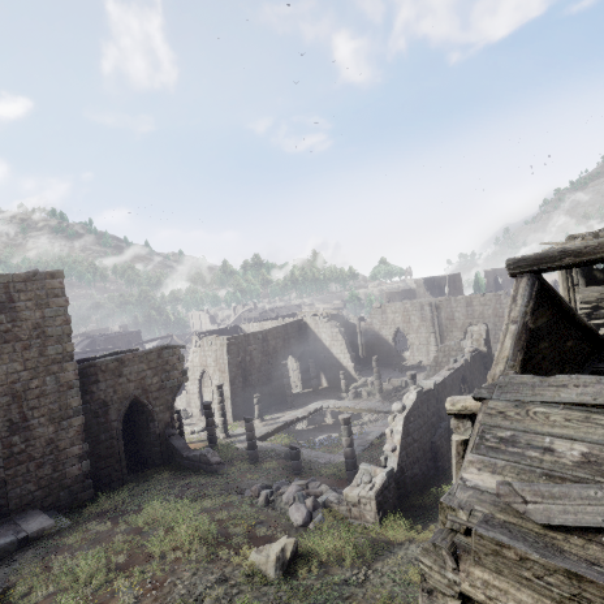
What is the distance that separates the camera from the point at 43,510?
19.1 meters

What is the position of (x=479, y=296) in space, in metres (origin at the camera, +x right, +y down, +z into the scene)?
(17.79, -0.60, 40.18)

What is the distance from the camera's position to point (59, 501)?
19.5 metres

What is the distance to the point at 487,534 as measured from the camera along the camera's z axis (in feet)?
15.1

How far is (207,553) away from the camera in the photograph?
43.3 feet

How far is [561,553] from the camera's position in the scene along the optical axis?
416 cm

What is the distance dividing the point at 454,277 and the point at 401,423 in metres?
59.6

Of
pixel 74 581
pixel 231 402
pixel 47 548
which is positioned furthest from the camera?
pixel 231 402

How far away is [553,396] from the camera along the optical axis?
5442 mm

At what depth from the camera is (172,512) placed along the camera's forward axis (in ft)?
52.9

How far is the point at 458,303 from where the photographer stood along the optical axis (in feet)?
137

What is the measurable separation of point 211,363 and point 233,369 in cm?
263

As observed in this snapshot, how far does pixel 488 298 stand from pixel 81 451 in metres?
35.0

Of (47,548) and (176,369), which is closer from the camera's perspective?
(47,548)

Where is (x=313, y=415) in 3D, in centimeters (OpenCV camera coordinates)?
(104, 897, 3394)

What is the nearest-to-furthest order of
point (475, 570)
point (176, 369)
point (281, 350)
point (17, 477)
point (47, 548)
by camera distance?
point (475, 570) < point (47, 548) < point (17, 477) < point (176, 369) < point (281, 350)

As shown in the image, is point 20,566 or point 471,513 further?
point 20,566

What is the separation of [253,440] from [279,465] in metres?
2.33

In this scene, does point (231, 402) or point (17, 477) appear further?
point (231, 402)

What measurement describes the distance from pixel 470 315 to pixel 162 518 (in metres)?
33.8

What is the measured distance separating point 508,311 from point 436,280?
239ft

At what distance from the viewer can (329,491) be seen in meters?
17.5

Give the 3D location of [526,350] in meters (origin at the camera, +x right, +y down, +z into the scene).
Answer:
(3.78, 0.82, 6.77)
